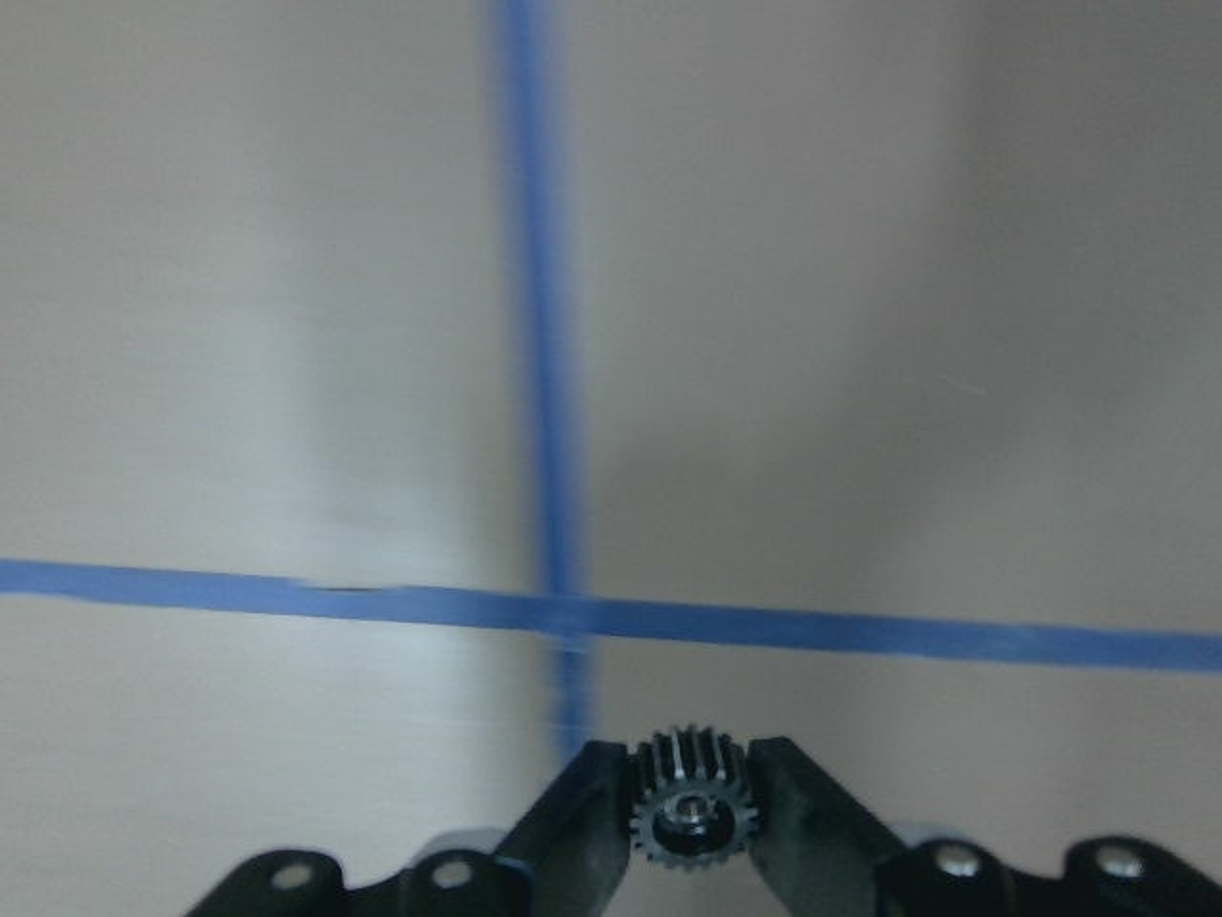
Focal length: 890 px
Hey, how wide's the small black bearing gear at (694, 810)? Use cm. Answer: 1.8
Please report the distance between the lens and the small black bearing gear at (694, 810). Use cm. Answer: 13.4
